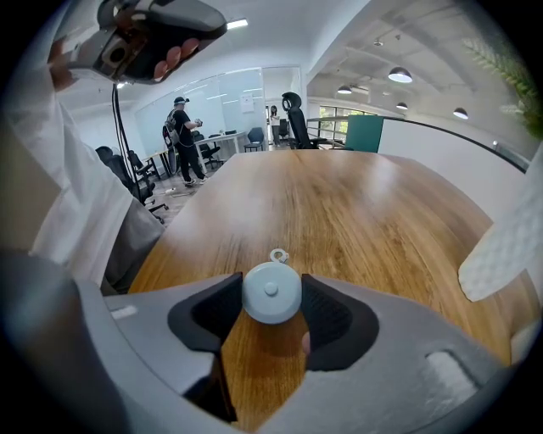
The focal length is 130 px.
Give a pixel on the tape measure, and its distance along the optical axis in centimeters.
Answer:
(271, 292), 8.4 centimeters

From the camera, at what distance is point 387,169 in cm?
32.5

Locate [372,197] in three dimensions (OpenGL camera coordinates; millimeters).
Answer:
(193, 28, -209)

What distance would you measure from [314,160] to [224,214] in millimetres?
334

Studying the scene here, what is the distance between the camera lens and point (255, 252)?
0.469 feet

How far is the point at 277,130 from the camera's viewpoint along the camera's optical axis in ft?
12.279

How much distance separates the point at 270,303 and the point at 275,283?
1.6cm

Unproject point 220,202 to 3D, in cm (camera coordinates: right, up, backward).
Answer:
(-9.6, 2.0, -23.1)

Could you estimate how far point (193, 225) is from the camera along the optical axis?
18.5 cm

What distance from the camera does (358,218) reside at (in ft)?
0.562

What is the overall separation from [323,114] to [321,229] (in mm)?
5768

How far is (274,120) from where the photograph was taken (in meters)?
3.538

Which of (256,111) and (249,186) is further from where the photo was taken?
(256,111)

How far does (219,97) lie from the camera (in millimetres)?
2470

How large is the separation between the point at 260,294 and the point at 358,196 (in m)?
0.235

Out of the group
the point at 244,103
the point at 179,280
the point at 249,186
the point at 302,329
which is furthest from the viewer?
the point at 244,103

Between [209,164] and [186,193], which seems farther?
[209,164]

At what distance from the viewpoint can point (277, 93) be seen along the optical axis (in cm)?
298.4
